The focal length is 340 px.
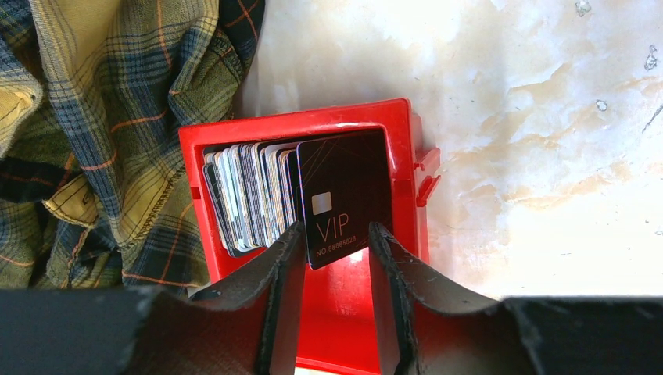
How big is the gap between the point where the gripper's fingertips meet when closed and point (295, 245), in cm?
3.9

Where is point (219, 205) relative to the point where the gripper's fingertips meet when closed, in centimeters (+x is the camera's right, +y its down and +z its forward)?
(-6.1, -1.0, 2.5)

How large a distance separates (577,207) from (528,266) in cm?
4.3

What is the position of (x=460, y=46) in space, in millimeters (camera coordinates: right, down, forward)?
(67, -77, 182)

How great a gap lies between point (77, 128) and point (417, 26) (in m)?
0.180

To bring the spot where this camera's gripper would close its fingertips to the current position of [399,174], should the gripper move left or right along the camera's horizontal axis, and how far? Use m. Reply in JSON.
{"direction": "right", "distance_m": 0.025}

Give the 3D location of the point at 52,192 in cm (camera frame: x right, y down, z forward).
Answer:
(-14.0, 0.2, 16.4)

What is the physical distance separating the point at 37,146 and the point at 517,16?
0.255 m

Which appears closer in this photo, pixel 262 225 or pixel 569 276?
pixel 262 225

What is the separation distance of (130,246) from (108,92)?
3.96 inches

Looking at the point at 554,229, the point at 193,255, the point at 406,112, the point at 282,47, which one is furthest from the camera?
the point at 193,255

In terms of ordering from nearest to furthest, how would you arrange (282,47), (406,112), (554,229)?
(406,112)
(554,229)
(282,47)

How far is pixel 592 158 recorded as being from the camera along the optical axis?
17.0cm

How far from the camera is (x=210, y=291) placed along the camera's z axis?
0.075 m

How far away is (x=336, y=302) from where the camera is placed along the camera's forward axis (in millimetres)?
254

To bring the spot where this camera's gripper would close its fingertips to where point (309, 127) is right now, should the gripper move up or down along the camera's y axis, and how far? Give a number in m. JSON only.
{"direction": "up", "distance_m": 0.045}

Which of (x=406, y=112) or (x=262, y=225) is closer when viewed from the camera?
(x=406, y=112)

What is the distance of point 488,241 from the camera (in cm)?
20.1

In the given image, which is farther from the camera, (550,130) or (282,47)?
(282,47)

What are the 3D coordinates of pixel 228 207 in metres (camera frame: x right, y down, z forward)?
(-0.055, 0.010, 0.171)

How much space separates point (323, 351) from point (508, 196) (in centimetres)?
15.2

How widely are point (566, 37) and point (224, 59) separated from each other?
7.38 inches

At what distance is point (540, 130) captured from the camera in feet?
0.579

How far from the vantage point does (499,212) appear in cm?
19.5

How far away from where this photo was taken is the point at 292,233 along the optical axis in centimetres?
12.5

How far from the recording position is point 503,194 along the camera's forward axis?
0.191m

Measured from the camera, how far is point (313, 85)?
0.728 feet
